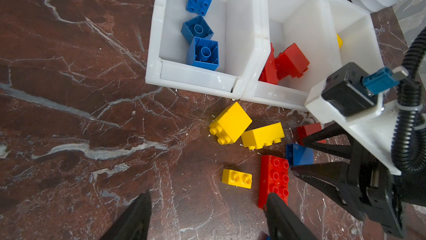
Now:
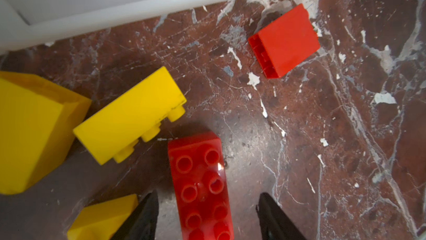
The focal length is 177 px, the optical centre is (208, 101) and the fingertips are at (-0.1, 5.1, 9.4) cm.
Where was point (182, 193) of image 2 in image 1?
[273, 174]
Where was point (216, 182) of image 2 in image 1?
[286, 177]
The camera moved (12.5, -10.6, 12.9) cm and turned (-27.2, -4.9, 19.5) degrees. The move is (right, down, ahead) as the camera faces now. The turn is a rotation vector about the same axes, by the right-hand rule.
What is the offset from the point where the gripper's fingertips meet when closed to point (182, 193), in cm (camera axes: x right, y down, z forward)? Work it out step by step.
Match in image 1: (273, 174)
Lens distortion: small
With the camera's turn undone = (273, 174) rotated by (27.2, 4.9, -19.5) degrees = (294, 61)
Shift in y = 61 - 193 = -132 px
Pixels from centre = 61 - 101 = -40 px
Depth = (focal length · move down - pixels from centre · move ahead) / shift = (177 · (-10.6) - (-40) · 12.9) / (-132) = (-1876.2 - (-516)) / (-132) = -1360.2 / (-132) = 10.3 cm
Right of the camera ≈ -1.5 cm
Down from the camera ≈ 5.0 cm
Offset = (right, down, depth) - fingertips = (-1.5, 5.0, 10.3) - (-0.1, 5.1, 9.4) = (-1.4, -0.1, 0.9) cm
Would the fingertips close on that exact spot? maybe
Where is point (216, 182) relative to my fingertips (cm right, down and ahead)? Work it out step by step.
Match in image 1: (286, 177)
Lens distortion: small
With the camera's turn undone = (286, 177) rotated by (27.2, 4.9, -19.5) degrees = (307, 59)
Shift in y = 59 - 182 = -123 px
Pixels from centre = 59 - 101 = -42 px
Depth = (focal length · move down - pixels from centre · move ahead) / shift = (177 · (-10.6) - (-42) · 12.9) / (-123) = (-1876.2 - (-541.8)) / (-123) = -1334.4 / (-123) = 10.8 cm
Right of the camera ≈ 0.5 cm
Down from the camera ≈ 4.6 cm
Offset = (right, down, depth) - fingertips = (0.5, 4.6, 10.8) - (-0.1, 5.1, 9.4) = (0.6, -0.5, 1.4) cm
Would the fingertips close on that exact spot? no
